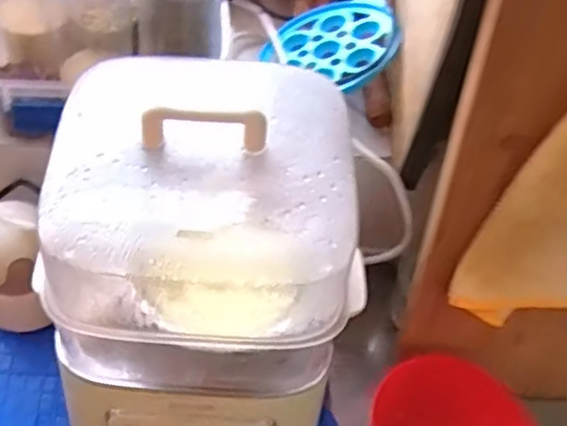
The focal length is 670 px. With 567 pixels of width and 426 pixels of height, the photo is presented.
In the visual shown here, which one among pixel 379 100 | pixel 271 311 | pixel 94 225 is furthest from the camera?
pixel 379 100

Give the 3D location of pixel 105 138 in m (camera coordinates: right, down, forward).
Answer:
(-0.123, -0.051, 0.448)

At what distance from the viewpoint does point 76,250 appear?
1.275 feet

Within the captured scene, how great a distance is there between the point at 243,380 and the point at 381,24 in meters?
0.401

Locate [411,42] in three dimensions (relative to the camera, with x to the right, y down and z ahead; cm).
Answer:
(11.4, -15.5, 63.9)

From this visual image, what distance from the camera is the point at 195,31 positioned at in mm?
600

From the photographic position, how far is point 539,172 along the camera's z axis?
1.765 ft

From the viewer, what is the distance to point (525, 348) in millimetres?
697

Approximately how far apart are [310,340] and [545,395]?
0.399 meters

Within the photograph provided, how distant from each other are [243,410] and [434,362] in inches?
10.38

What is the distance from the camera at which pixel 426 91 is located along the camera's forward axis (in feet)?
1.905

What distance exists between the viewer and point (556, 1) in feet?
1.591

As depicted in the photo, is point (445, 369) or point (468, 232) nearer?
point (468, 232)

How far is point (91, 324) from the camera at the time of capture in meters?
0.439

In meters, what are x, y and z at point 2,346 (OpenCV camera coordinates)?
(-0.279, 0.132, 0.626)

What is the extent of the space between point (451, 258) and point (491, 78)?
174mm

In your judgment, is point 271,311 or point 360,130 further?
point 360,130

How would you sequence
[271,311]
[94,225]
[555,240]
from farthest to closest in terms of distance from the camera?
[555,240]
[271,311]
[94,225]

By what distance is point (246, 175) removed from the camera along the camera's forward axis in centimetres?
43.8

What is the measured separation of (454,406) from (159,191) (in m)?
0.423

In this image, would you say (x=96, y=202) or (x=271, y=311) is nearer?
(x=96, y=202)

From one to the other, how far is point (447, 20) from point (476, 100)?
66mm

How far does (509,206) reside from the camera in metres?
0.558
